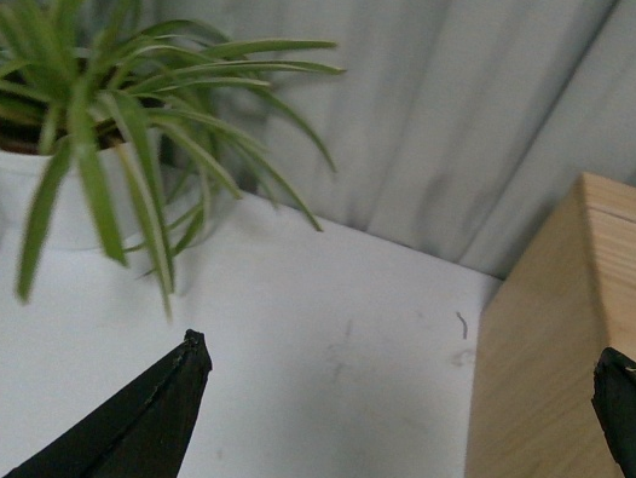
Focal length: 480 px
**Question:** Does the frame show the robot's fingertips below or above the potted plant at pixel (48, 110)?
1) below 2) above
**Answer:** 1

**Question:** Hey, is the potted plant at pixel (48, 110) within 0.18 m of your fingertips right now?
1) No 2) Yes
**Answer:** 1

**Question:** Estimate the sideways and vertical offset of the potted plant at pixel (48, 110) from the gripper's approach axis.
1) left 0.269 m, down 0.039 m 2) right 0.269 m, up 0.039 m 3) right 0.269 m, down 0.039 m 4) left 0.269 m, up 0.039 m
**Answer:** 1

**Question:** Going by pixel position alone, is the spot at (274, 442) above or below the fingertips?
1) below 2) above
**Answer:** 1

